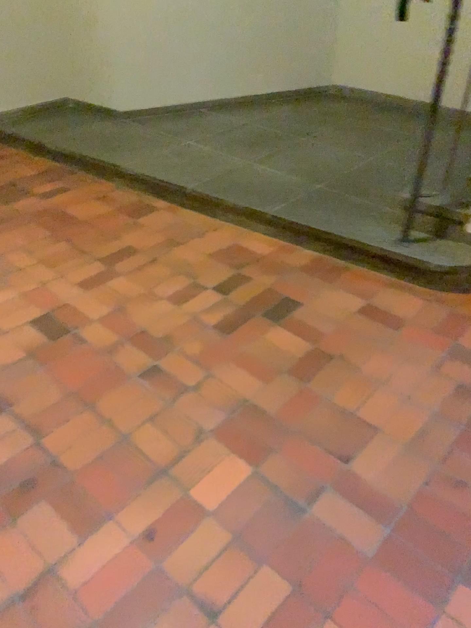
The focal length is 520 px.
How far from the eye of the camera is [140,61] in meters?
3.88

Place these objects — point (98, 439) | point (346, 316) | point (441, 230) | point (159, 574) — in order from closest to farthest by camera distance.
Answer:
point (159, 574), point (98, 439), point (346, 316), point (441, 230)

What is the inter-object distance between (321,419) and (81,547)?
857 mm

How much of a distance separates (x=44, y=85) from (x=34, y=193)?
4.32 ft

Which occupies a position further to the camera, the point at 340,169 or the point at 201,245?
the point at 340,169

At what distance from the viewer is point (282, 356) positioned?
81.2 inches

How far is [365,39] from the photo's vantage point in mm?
4168

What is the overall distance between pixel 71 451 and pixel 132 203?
1.85 metres

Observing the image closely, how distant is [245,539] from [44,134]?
11.0 feet

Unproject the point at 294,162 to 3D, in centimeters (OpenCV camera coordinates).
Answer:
(38, -93, 331)

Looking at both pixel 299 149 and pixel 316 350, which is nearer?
pixel 316 350

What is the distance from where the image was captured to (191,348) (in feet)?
6.91

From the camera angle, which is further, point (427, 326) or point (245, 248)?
point (245, 248)

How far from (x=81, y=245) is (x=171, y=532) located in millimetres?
1755

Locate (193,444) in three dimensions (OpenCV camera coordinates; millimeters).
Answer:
(-135, 453, 1721)

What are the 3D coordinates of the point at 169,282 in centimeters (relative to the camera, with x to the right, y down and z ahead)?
(-31, -12, 249)

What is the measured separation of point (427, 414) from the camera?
71.7 inches

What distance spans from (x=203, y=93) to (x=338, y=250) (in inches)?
86.4

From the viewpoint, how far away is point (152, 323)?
7.32 feet

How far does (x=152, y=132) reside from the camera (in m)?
3.79

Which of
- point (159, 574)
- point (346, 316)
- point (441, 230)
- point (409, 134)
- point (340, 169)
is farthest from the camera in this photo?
point (409, 134)

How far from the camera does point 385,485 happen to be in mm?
1590

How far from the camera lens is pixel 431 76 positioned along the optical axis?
3982 mm
